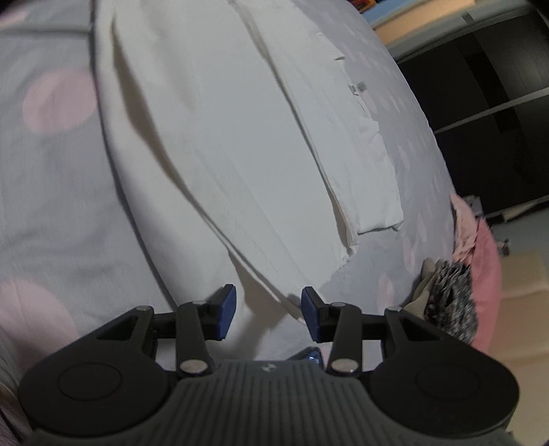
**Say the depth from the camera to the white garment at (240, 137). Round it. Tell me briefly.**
21 centimetres from the camera.

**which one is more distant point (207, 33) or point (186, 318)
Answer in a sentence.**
Point (207, 33) is deeper.

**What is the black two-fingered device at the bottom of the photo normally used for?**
It is normally used for grasping and moving objects.

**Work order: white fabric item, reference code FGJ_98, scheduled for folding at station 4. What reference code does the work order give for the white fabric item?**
FGJ_98

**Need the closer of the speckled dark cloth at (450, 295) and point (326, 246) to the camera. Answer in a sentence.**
Point (326, 246) is in front.

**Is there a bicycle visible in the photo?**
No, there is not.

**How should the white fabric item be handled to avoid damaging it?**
Grip it gently, without tearing or snagging.

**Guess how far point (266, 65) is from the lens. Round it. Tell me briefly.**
26 centimetres from the camera.

